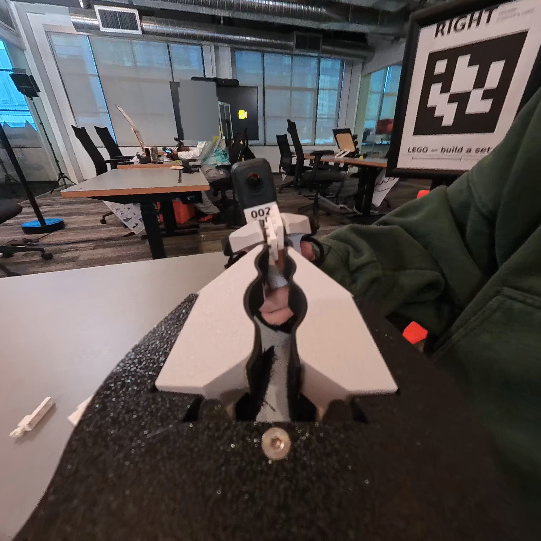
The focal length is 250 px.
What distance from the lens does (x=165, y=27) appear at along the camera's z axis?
4.60 meters

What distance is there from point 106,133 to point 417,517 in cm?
464.7

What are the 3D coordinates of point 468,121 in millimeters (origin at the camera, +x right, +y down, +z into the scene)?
(404, -302, 500)

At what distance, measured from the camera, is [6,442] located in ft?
0.62

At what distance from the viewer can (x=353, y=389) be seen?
6.3 cm

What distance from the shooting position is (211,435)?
0.05 metres

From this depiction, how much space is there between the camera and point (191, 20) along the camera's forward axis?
4.66m

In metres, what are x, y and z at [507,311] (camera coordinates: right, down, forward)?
(0.204, 0.036, 0.209)

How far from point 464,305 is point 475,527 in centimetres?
29.5

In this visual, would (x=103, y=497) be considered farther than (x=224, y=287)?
No

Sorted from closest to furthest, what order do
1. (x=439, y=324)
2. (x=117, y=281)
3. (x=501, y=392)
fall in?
(x=501, y=392)
(x=439, y=324)
(x=117, y=281)

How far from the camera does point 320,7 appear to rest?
158.92 inches

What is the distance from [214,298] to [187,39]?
6.72 m

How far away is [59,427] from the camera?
0.650 ft

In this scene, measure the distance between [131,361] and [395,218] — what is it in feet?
1.23

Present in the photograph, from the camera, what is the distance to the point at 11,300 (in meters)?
0.36

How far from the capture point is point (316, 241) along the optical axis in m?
0.24

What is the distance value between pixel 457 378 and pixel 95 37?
24.664 feet

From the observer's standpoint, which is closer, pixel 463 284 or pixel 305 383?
pixel 305 383

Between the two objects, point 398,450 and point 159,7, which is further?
point 159,7

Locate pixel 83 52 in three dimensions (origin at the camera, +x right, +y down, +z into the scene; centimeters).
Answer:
(-369.4, -429.9, 497.1)

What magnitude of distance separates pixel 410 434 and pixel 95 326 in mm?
355

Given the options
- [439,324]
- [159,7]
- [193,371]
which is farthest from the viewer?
[159,7]
